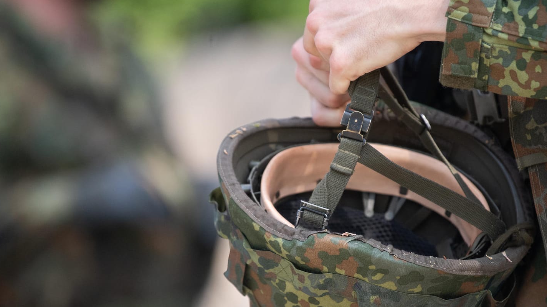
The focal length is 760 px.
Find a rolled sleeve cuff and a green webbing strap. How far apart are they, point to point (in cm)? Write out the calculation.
Rolled sleeve cuff: pixel (469, 28), depth ≈ 62.0 cm
Green webbing strap: pixel (390, 168), depth ≈ 70.5 cm
Difference in the image plane ≈ 12.6 cm
Depth difference = 70.5 - 62.0 = 8.5 cm
Straight-line distance = √(difference in the image plane² + depth difference²) = √(12.6² + 8.5²) = 15.2 cm
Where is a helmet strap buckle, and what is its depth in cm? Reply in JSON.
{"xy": [355, 124], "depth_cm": 68.2}
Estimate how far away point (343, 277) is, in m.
0.657
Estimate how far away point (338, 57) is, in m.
0.680
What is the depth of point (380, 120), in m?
0.856
